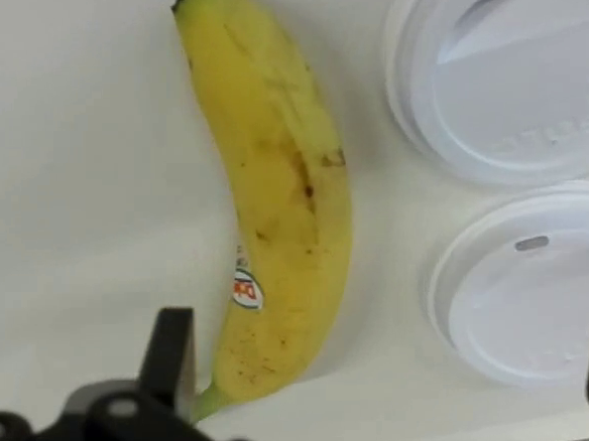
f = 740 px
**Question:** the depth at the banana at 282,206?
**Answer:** Around 24.3 centimeters.

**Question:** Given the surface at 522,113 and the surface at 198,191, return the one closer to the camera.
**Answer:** The surface at 522,113 is closer to the camera.

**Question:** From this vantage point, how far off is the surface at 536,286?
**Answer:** Maybe 27.1 centimeters.

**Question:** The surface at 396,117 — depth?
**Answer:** 24.9 centimeters or so.

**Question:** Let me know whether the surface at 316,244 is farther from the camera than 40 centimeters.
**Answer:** No

